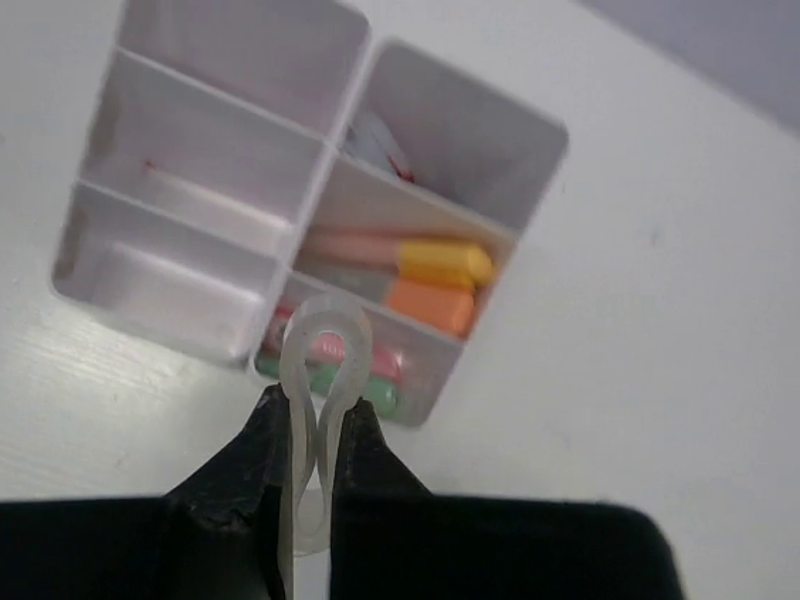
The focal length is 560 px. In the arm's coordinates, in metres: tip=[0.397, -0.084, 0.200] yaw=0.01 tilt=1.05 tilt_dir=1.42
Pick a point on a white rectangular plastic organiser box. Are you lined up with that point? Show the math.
White rectangular plastic organiser box: pixel (230, 98)
Going straight down, the gripper lands at: (252, 416)
Gap right in the image ≈ -0.025 m
Gap up in the image ≈ 0.128 m
Image right, in the arm's axes = (cos(yaw), sin(yaw)) = (cos(0.01), sin(0.01)) = (1.000, 0.010)
Image up, in the arm's axes = (-sin(yaw), cos(yaw)) = (-0.010, 1.000)
Move = gap right · image right + gap up · image up = -0.025 · (1.000, 0.010) + 0.128 · (-0.010, 1.000) = (-0.026, 0.128) m
New position = tip + move = (0.397, -0.084) + (-0.026, 0.128) = (0.371, 0.044) m
Length of the move = √((-0.026)² + 0.128²) = 0.131 m
Lined up (within 0.02 m)? 0.131 ≥ 0.02, so no
